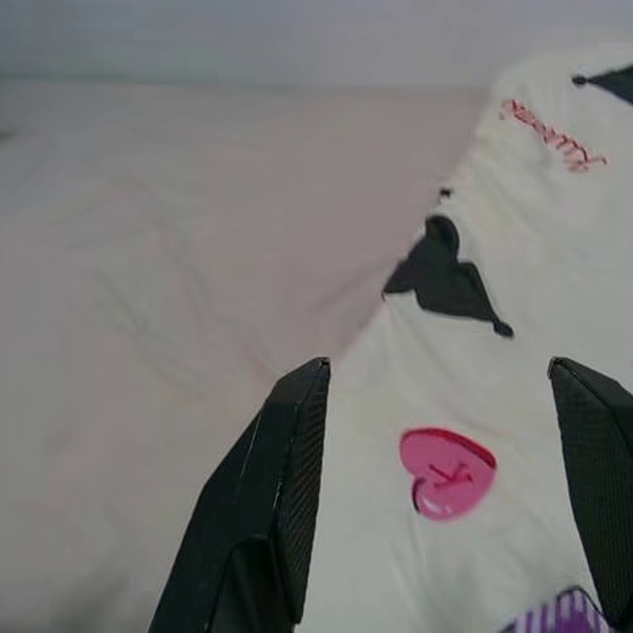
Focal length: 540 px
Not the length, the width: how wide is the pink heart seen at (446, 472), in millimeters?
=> approximately 55 mm
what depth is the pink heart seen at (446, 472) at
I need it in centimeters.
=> approximately 35.7 cm
